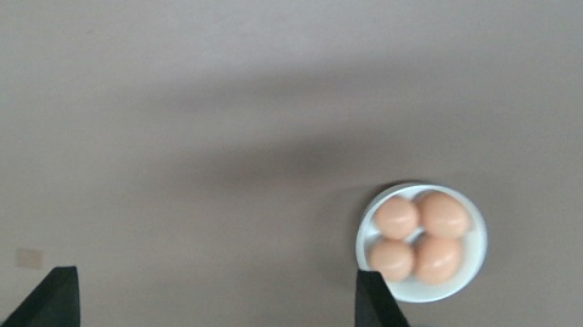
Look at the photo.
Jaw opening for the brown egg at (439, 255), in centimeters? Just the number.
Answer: 4.2
